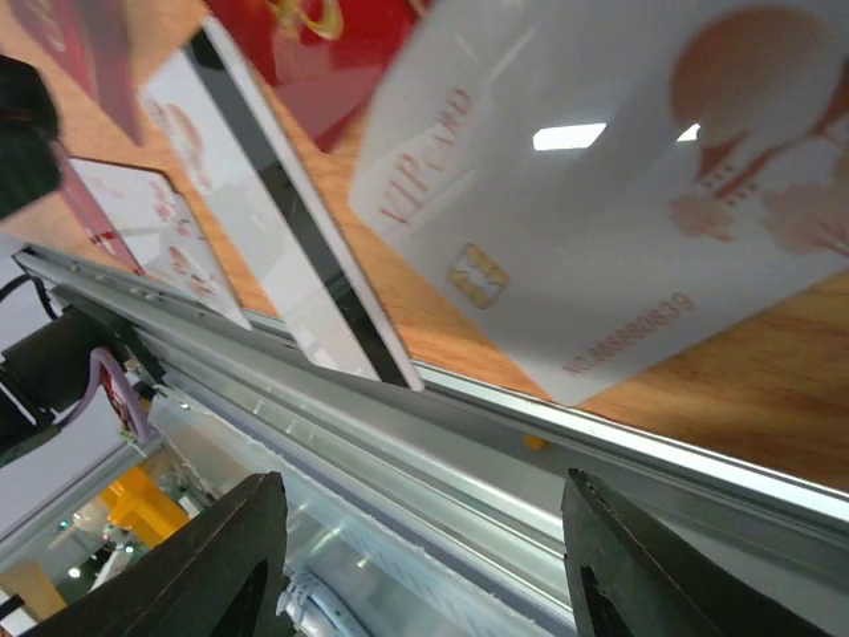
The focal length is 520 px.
1. Would the centre of the photo get closer to the white credit card at 236,155 if the white credit card at 236,155 were nudged slightly leftward? Return JSON.
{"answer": "no"}
2. In photo terms, if a rope tied to the white credit card at 236,155 is pulled rightwards, does the white credit card at 236,155 move away from the centre or toward the centre? Return JSON.
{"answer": "toward the centre"}
